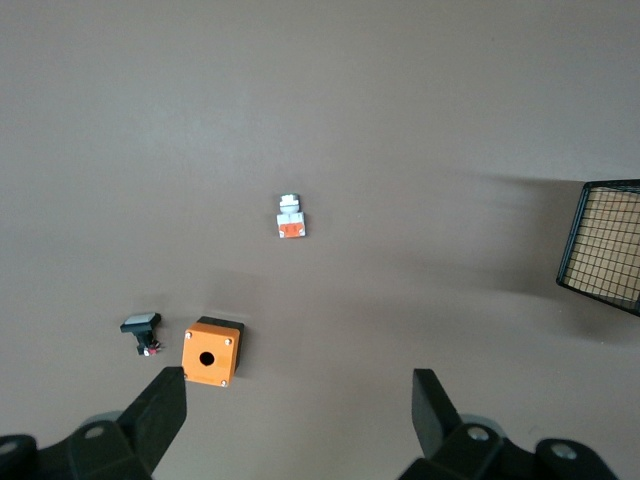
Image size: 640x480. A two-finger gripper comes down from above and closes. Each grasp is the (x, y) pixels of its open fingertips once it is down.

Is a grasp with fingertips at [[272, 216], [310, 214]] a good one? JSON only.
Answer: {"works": true}

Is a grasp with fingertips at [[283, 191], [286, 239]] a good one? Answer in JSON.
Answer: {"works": true}

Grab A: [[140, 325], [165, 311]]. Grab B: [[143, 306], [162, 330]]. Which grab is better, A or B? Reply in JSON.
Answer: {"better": "B", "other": "finger_hits_object"}

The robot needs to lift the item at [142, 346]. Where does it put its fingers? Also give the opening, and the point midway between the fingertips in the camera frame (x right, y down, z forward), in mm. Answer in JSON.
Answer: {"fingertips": [[126, 334], [165, 327]], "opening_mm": 65, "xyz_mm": [-280, 137, 609]}

